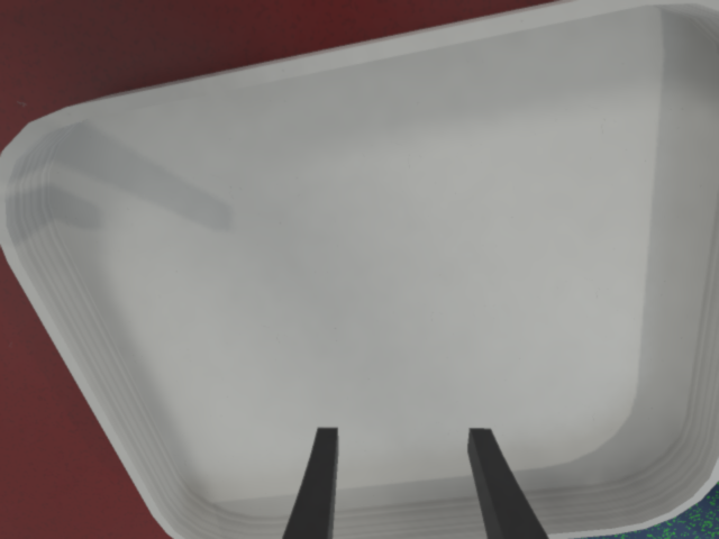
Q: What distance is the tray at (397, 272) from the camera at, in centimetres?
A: 19cm.
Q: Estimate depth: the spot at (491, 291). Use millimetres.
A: 195mm.
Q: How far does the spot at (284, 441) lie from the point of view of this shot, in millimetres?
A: 236mm.
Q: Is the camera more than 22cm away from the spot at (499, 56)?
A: No.
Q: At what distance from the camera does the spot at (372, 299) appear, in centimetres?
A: 20cm.
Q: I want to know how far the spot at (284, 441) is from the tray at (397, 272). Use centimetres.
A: 11cm.
